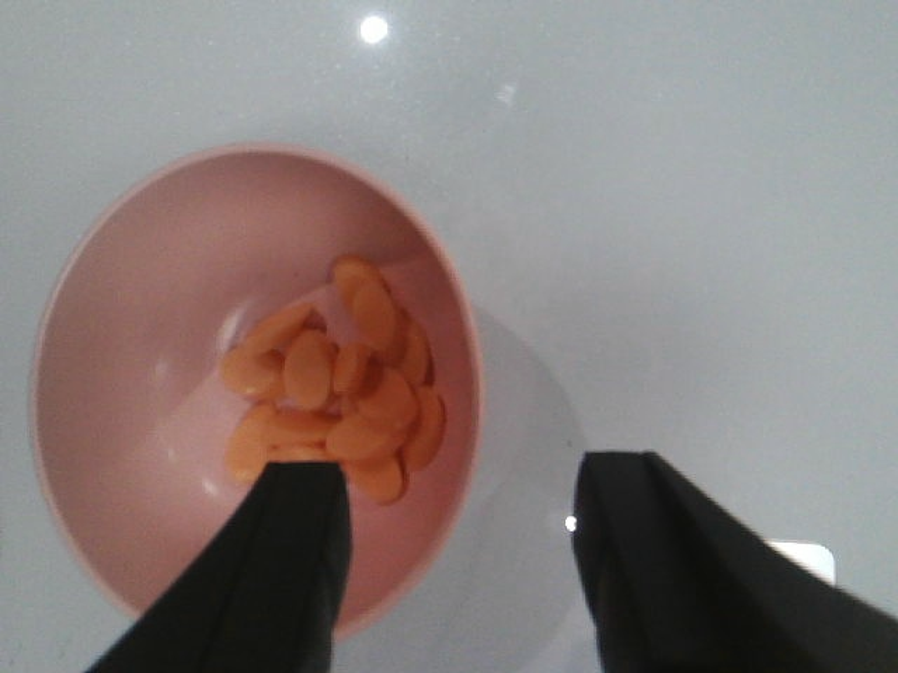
How far does the hand have to reach forward to get level with the bowl located at (x=125, y=422)? Use a full sentence.

The fingertips would draw level with the bowl located at (x=125, y=422) after a forward move of 10.3 cm.

The bowl located at (x=125, y=422) on the left side of the tool? Write 1 for yes and 0 for no.

1

